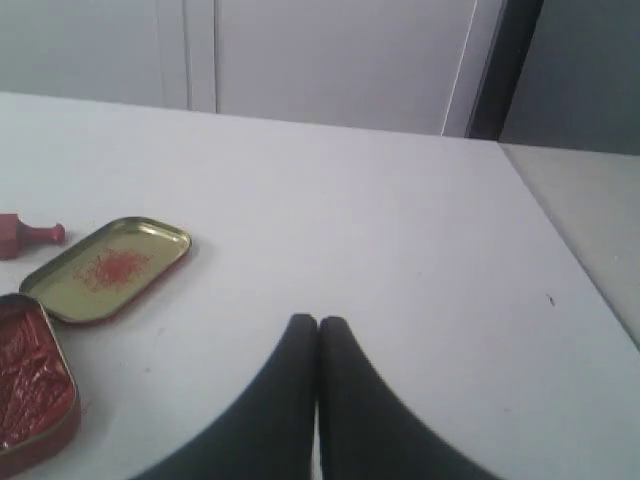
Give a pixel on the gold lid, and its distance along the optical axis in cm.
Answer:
(108, 268), 41.3 cm

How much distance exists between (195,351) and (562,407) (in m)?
0.258

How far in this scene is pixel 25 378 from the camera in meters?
0.303

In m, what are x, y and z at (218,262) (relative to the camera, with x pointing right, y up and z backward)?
(-0.089, -0.039, -0.437)

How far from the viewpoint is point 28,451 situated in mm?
266

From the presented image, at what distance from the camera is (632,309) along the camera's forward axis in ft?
1.437

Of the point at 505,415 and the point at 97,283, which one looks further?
the point at 97,283

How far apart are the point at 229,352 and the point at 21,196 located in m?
0.294

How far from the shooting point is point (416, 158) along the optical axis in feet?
2.131

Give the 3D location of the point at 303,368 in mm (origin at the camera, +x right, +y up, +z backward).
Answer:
(-3, -27, -89)

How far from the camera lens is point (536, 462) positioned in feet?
1.006

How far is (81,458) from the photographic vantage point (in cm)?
28.3

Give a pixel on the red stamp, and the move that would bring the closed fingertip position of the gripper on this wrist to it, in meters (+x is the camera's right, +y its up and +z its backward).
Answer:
(25,236), offset (-0.249, 0.017, -0.303)

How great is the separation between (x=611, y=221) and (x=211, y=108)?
0.745m

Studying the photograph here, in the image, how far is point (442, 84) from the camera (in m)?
0.958

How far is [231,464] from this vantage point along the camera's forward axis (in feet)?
0.203

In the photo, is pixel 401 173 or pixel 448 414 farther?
pixel 401 173

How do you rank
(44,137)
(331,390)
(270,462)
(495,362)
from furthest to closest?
(44,137) > (495,362) > (331,390) > (270,462)

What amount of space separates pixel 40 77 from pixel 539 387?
40.92 inches
